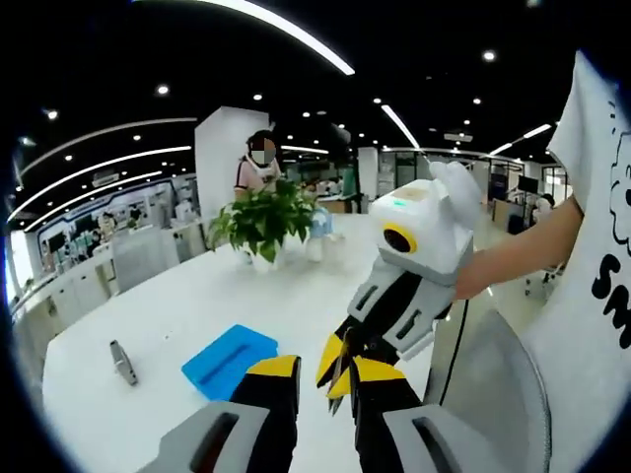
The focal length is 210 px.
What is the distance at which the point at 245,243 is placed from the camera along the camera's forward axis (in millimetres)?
699

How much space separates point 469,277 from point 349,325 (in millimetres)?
133

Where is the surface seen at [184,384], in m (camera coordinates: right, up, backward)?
(-0.284, -0.258, -0.284)

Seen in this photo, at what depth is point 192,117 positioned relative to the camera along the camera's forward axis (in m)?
2.217

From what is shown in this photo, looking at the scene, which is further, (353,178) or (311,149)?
(311,149)

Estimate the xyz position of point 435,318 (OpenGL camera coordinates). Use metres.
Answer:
(0.081, -0.047, -0.136)

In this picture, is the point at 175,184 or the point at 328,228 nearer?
the point at 328,228

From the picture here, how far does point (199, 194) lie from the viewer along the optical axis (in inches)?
114.12

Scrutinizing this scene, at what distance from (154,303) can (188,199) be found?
14.514 ft

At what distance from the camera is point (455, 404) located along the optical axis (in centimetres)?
20.1

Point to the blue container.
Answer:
(228, 359)

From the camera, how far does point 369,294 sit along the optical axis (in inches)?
7.07

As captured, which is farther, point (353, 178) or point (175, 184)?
point (175, 184)

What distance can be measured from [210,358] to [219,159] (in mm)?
2915

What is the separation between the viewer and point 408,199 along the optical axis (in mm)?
123

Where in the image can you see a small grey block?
[123,361]

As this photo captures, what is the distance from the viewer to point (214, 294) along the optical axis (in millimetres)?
626

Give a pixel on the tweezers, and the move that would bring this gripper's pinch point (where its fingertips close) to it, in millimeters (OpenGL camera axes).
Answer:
(336,405), offset (6, -87, -49)

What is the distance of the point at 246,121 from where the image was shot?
246.8 cm

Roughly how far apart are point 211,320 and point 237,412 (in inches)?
21.15
